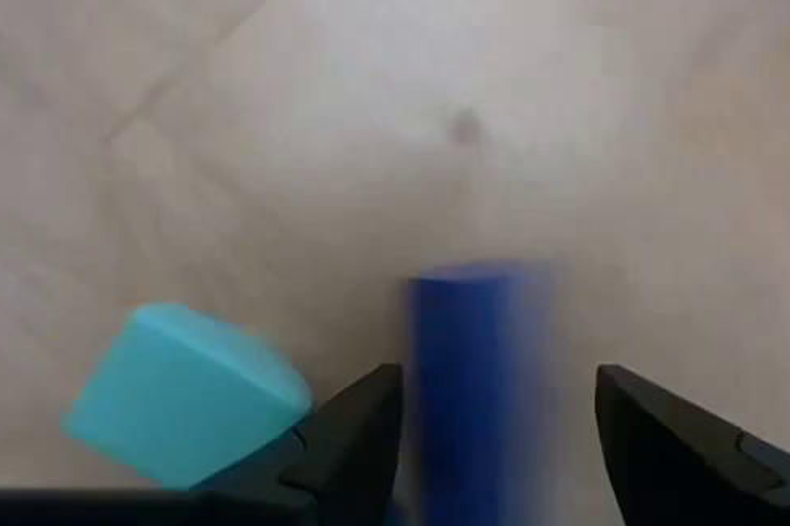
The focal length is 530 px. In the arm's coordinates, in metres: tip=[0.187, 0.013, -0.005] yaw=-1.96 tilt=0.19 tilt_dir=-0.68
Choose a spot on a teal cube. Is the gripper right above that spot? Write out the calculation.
Teal cube: at (181, 396)
Going straight down, the gripper lands at: (495, 367)
Offset right in the picture ~ -0.062 m
Offset up in the picture ~ 0.002 m
Picture right, in the arm's axes = (cos(yaw), sin(yaw)) = (cos(-1.96), sin(-1.96)) = (-0.379, -0.925)
Picture up, in the arm's axes = (-sin(yaw), cos(yaw)) = (0.925, -0.379)
Move = offset right * picture right + offset up * picture up = -0.062 * (-0.379, -0.925) + 0.002 * (0.925, -0.379) = (0.025, 0.057) m
Goal = tip + move = (0.187, 0.013) + (0.025, 0.057) = (0.212, 0.070) m
Length of the move = sqrt(0.025**2 + 0.057**2) = 0.062 m
Lined up (within 0.02 m)? 0.062 >= 0.02, so no
